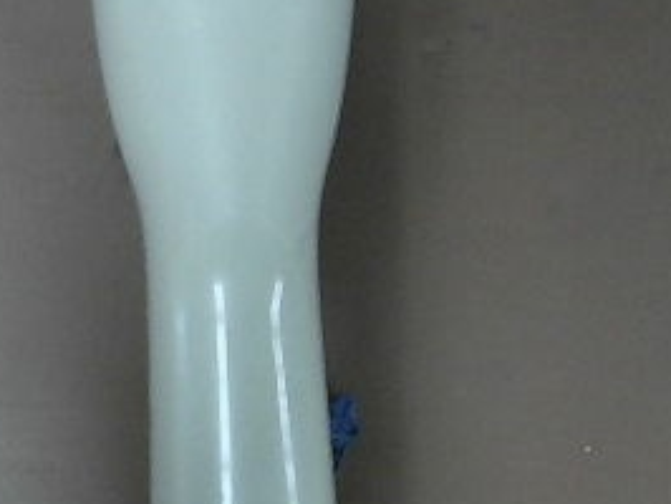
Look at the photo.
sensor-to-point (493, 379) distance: 14.2 inches
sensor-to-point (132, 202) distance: 13.0 inches
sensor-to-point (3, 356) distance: 13.1 inches
